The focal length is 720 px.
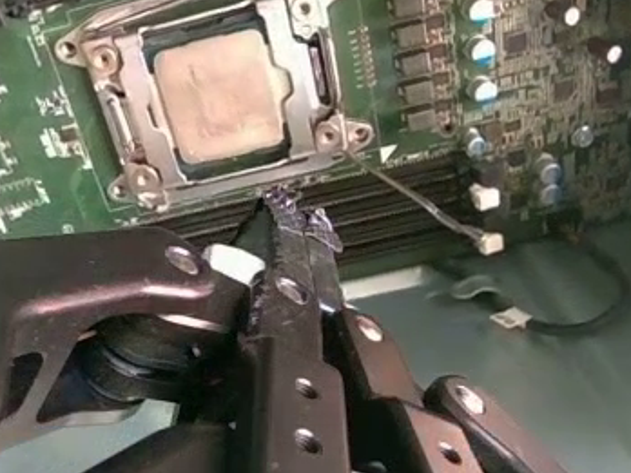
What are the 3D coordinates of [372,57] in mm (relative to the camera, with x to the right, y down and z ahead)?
(19, -63, 260)

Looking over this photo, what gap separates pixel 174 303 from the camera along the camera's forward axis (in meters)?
0.10

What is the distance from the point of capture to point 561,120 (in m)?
0.28

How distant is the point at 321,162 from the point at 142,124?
0.07 meters

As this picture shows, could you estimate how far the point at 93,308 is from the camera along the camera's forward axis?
92mm

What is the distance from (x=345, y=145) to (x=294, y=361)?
181 mm

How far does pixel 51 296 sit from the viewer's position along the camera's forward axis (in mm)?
85

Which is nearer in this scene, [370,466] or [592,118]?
[370,466]

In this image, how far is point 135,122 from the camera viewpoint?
0.25 m

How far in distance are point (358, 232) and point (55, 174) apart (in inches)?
4.76

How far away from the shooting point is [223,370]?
11.1cm

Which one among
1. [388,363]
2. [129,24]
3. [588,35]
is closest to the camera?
[388,363]

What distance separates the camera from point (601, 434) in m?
0.22

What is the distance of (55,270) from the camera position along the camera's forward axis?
0.09 metres

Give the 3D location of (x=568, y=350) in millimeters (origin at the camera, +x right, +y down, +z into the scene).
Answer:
(86, 39, 254)

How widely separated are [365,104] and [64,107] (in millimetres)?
109

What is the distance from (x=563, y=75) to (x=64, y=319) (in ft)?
0.76

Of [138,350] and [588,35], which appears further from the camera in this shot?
[588,35]

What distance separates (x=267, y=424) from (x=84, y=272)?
0.03 metres

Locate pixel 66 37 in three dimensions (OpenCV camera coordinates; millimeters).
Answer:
(-85, -68, 241)

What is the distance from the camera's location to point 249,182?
0.906ft

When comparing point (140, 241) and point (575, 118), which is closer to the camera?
point (140, 241)

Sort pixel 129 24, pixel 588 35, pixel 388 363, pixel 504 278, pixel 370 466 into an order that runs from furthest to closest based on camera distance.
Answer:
pixel 504 278 > pixel 588 35 > pixel 129 24 > pixel 388 363 > pixel 370 466
